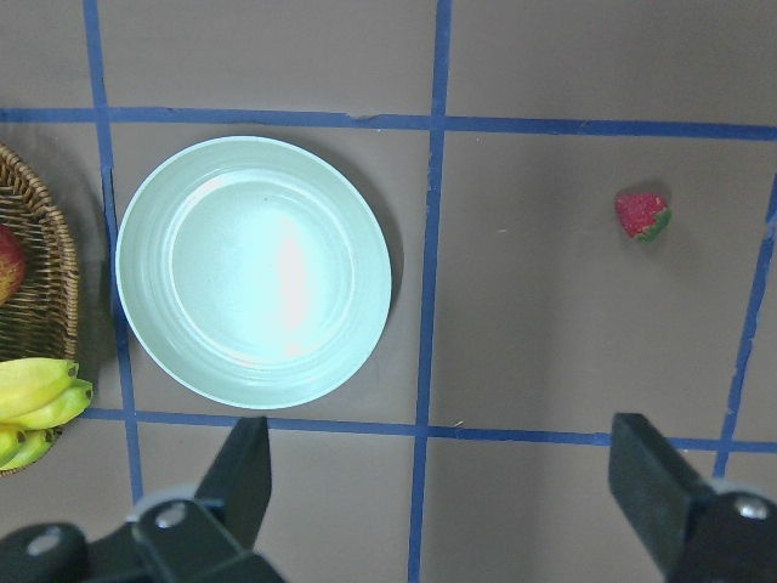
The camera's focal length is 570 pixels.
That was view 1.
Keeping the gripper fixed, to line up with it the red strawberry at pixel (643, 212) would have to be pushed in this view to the left.
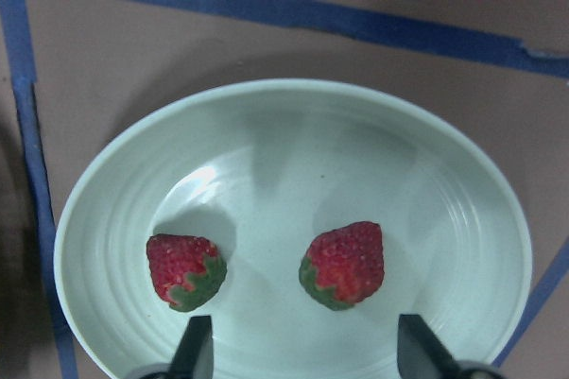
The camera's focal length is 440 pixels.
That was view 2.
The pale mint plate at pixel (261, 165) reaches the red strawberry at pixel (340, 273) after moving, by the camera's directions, 1.2 in to the right, 1.7 in down and 0.2 in forward.
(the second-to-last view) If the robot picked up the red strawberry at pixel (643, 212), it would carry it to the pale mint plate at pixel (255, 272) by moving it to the left in the frame.
